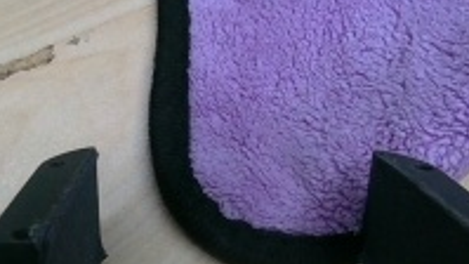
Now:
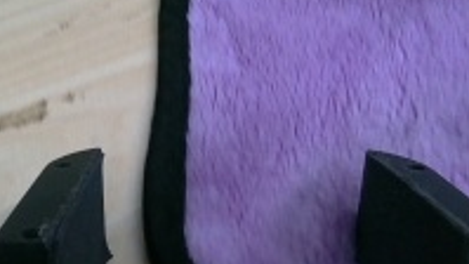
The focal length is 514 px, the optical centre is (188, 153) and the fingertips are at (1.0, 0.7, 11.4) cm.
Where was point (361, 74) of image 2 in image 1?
[356, 3]
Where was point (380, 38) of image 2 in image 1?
out of view
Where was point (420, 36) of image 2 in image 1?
out of view
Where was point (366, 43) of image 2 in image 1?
out of view
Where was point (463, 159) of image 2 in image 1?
[454, 77]
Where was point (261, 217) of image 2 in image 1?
[263, 140]
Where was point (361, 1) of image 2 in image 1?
out of view
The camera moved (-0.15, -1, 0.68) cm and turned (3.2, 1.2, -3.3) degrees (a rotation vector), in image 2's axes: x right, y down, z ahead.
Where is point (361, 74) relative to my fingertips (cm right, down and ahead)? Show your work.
In image 1: (356, 3)
Lens distortion: small
Corrected for the turn = (356, 3) rotated by (-3.2, -1.2, 3.3) degrees = (349, 44)
Parallax in y = 44 - 74 = -30 px
Pixels from centre = 44 - 153 = -109 px
Depth = (focal length * move down - pixels from centre * move ahead) / parallax = (514 * (-1) - (-109) * 0.68) / (-30) = (-514 - (-74.12)) / (-30) = -439.88 / (-30) = 14.7 cm
Right of the camera = (x - centre x) * depth / focal length = (361 - 188) * 14.7 / 514 = 4.9 cm
Down from the camera = (y - centre y) * depth / focal length = (74 - 153) * 14.7 / 514 = -2.3 cm
Offset = (right, down, depth) - fingertips = (4.9, -2.3, 14.7) - (1.0, 0.7, 11.4) = (3.9, -3.0, 3.3) cm
Between the fingers? no
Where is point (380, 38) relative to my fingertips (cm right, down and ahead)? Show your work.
In image 1: out of view, so can't triangulate
Estimated depth: about 14.9 cm
Right of the camera = (x - centre x) * depth / focal length = (380 - 188) * 14.9 / 514 = 5.6 cm
Down from the camera = (y - centre y) * depth / focal length = (38 - 153) * 14.9 / 514 = -3.3 cm
Offset = (right, down, depth) - fingertips = (5.6, -3.3, 14.9) - (1.0, 0.7, 11.4) = (4.6, -4.0, 3.5) cm
Between the fingers? no
